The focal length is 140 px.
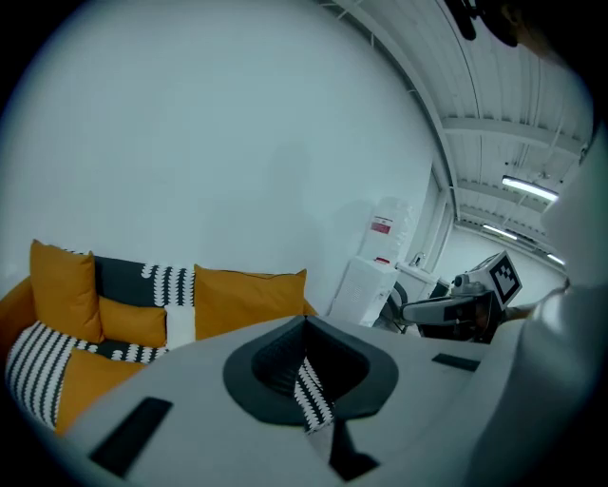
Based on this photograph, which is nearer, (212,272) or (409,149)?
(212,272)

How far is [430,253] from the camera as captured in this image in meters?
2.813

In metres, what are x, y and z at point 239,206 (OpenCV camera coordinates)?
(-0.287, -0.172, 0.614)

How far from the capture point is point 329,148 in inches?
28.38

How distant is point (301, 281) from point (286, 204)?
39.8cm

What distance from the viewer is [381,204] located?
3.109ft

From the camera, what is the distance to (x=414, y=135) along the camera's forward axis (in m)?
1.091

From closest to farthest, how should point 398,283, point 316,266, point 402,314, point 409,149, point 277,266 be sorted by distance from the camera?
point 402,314 → point 277,266 → point 316,266 → point 409,149 → point 398,283

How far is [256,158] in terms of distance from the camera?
1.882 ft

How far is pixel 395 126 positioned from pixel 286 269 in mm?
1502

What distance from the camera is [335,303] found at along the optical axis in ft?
3.666

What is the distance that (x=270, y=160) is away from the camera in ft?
1.983

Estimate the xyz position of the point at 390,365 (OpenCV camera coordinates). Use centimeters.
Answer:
(3.4, 4.7, 4.1)

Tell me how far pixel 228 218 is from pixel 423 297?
211.0 cm

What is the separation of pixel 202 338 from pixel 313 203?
0.842 meters

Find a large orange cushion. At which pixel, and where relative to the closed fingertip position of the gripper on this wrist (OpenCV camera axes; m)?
(252,300), offset (-0.207, 0.167, 0.418)

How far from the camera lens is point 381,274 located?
0.836 meters

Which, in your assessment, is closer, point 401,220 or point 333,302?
point 401,220
